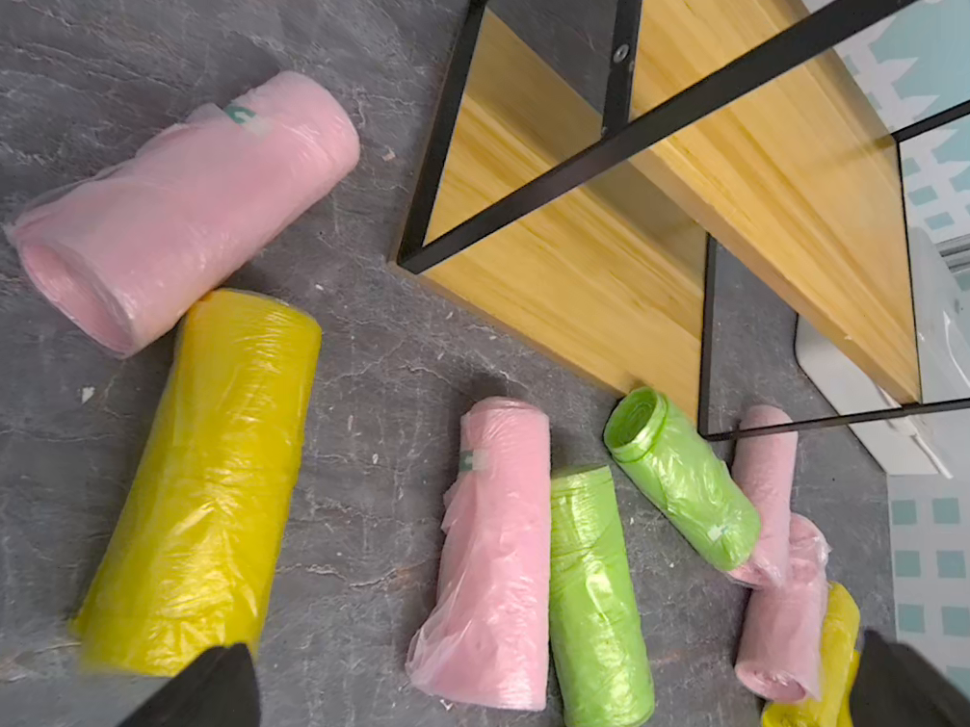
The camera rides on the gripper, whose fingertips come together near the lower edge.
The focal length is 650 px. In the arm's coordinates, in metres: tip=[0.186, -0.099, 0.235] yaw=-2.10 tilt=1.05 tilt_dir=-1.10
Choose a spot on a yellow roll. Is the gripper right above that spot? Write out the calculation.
Yellow roll: at (181, 586)
Where the gripper would land: (178, 624)
Error right in the picture ≈ -0.001 m
Error up in the picture ≈ 0.011 m
Picture right, in the arm's axes = (cos(yaw), sin(yaw)) = (cos(-2.10), sin(-2.10)) = (-0.505, -0.863)
Picture up, in the arm's axes = (-sin(yaw), cos(yaw)) = (0.863, -0.505)
Move = error right × picture right + error up × picture up = -0.001 × (-0.505, -0.863) + 0.011 × (0.863, -0.505) = (0.010, -0.005) m
New position = tip + move = (0.186, -0.099) + (0.010, -0.005) = (0.196, -0.104) m
Length of the move = √(0.010² + (-0.005)²) = 0.011 m
Lined up (within 0.02 m)? 0.011 < 0.02, so yes
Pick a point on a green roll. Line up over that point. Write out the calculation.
Green roll: at (605, 679)
Where the gripper would land: (178, 624)
Error right in the picture ≈ 0.219 m
Error up in the picture ≈ -0.036 m
Picture right, in the arm's axes = (cos(yaw), sin(yaw)) = (cos(-2.10), sin(-2.10)) = (-0.505, -0.863)
Picture up, in the arm's axes = (-sin(yaw), cos(yaw)) = (0.863, -0.505)
Move = error right × picture right + error up × picture up = 0.219 × (-0.505, -0.863) + (-0.036) × (0.863, -0.505) = (-0.142, -0.171) m
New position = tip + move = (0.186, -0.099) + (-0.142, -0.171) = (0.044, -0.270) m
Length of the move = √((-0.142)² + (-0.171)²) = 0.222 m
Lined up before moving (within 0.02 m)? 0.222 ≥ 0.02, so no
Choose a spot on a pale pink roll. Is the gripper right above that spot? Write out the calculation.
Pale pink roll: at (148, 233)
Where the gripper would land: (178, 624)
Error right in the picture ≈ -0.033 m
Error up in the picture ≈ 0.124 m
Picture right, in the arm's axes = (cos(yaw), sin(yaw)) = (cos(-2.10), sin(-2.10)) = (-0.505, -0.863)
Picture up, in the arm's axes = (-sin(yaw), cos(yaw)) = (0.863, -0.505)
Move = error right × picture right + error up × picture up = -0.033 × (-0.505, -0.863) + 0.124 × (0.863, -0.505) = (0.124, -0.034) m
New position = tip + move = (0.186, -0.099) + (0.124, -0.034) = (0.310, -0.133) m
Length of the move = √(0.124² + (-0.034)²) = 0.129 m
Lined up (within 0.02 m)? 0.129 ≥ 0.02, so no
